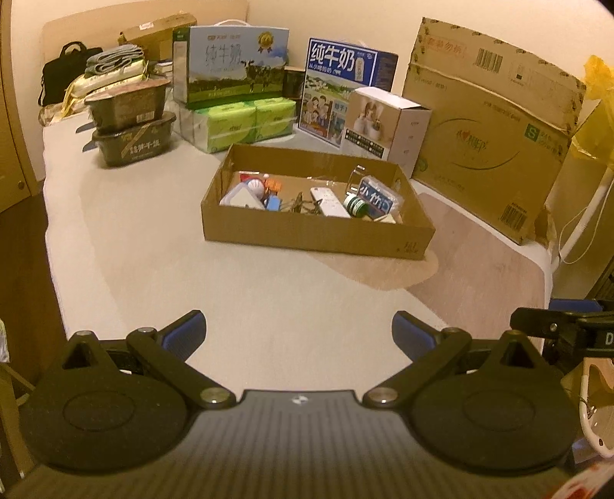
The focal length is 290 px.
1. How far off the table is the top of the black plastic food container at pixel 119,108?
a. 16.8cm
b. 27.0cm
a.
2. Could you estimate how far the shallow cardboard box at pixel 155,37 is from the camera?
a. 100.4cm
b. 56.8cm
a.
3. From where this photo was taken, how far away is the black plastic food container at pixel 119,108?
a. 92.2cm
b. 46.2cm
b.
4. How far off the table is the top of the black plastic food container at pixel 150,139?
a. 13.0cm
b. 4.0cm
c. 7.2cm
c.
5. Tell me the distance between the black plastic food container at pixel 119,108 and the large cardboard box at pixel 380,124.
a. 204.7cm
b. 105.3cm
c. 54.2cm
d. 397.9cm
c.
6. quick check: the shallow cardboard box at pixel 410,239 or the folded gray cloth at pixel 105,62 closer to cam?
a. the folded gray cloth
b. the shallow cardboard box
b.
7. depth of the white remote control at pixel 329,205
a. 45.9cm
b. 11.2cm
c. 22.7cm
a.
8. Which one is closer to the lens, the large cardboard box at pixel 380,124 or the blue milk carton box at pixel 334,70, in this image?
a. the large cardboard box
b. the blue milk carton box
a.
